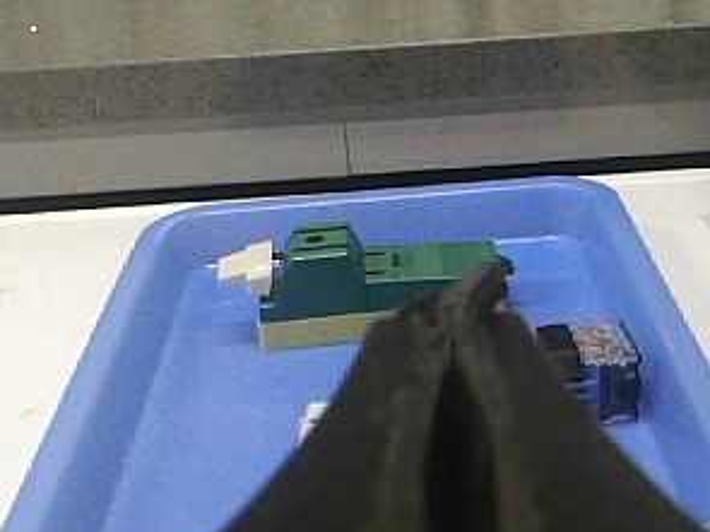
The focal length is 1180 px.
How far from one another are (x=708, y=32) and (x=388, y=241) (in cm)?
23.8

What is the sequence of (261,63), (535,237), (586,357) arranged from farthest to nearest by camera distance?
(261,63) > (535,237) > (586,357)

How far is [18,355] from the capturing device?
60.5 centimetres

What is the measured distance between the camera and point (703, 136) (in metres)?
0.735

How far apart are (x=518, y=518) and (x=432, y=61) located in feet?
2.147

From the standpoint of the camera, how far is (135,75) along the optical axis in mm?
731

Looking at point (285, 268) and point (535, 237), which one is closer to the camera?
point (285, 268)

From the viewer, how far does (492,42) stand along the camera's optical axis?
0.711 meters

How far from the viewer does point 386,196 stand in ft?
2.166

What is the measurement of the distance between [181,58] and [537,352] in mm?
651

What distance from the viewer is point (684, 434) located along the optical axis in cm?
45.1

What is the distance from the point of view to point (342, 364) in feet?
1.821

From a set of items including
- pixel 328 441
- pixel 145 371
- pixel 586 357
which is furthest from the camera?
pixel 145 371

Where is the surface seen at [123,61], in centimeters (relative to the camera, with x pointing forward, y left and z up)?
(73.5, 14.3, 12.7)

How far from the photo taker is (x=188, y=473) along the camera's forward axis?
1.609 ft

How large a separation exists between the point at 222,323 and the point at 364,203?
0.363 feet

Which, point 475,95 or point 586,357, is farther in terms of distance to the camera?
point 475,95

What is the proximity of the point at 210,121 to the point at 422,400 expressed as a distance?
26.05 inches

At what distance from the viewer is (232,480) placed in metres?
0.483

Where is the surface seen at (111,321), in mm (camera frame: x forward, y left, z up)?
(561, 111, -24)

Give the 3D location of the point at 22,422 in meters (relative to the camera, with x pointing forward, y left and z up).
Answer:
(0.547, 0.145, -0.067)

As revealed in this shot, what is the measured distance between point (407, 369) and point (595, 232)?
52.8cm
